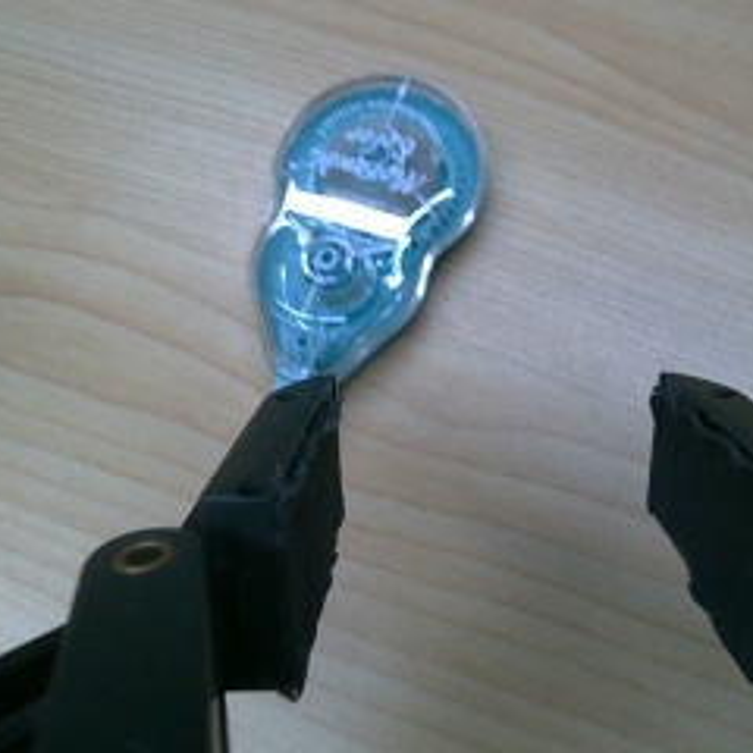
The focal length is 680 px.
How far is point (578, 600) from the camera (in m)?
0.141
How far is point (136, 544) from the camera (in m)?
0.068
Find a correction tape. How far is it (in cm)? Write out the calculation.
Location: (381, 155)
Edge pixels: (271, 215), (439, 253)
Size in the image = √((439 - 271)² + (253 - 215)²) = 172 px
Physical size ≈ 4.0 cm
Depth = focal length · physical size / size in the image = 680 · 4.0 / 172 = 15.8 cm
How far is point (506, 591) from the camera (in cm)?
14.2
